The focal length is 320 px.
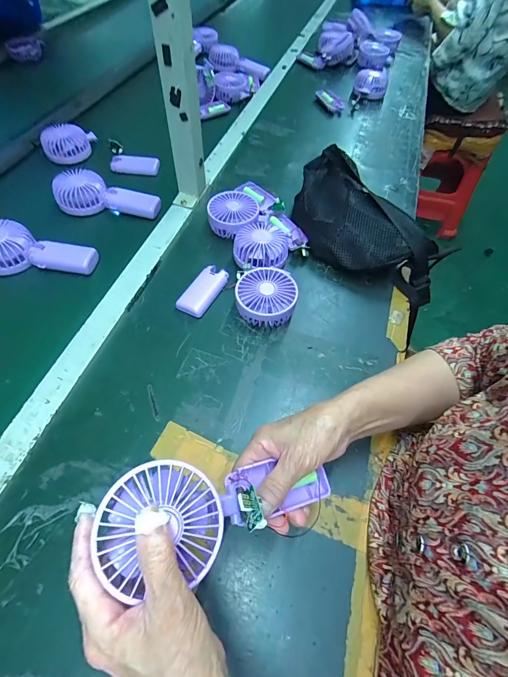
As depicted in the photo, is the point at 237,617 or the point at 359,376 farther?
the point at 359,376

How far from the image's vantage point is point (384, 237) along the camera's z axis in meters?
0.48

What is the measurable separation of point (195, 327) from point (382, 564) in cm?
34.5

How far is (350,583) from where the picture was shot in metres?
0.31

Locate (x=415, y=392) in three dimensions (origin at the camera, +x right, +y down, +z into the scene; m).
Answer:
(0.161, 0.054, 0.324)

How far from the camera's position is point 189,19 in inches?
16.67

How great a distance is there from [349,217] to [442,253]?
155mm

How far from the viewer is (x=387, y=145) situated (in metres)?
0.78

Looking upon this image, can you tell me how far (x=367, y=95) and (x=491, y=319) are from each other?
116.5 centimetres

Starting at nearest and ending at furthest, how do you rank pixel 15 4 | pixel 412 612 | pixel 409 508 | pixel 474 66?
1. pixel 412 612
2. pixel 409 508
3. pixel 15 4
4. pixel 474 66

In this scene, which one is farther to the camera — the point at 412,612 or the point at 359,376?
the point at 359,376

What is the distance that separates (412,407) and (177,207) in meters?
0.51

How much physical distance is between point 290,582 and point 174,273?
443 mm

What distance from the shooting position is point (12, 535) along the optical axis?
0.33 metres

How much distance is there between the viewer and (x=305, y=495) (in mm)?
292

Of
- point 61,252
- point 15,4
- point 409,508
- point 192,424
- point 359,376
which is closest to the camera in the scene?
point 409,508

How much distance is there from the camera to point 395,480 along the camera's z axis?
1.148ft

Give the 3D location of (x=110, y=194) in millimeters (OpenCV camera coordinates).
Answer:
(-258, -259, 584)

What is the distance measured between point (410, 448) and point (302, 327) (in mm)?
204

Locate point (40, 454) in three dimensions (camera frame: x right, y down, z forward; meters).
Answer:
(-0.242, 0.132, 0.367)

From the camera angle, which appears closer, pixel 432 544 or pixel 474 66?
pixel 432 544

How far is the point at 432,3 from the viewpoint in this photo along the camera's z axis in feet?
3.92

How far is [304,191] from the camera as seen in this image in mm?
595
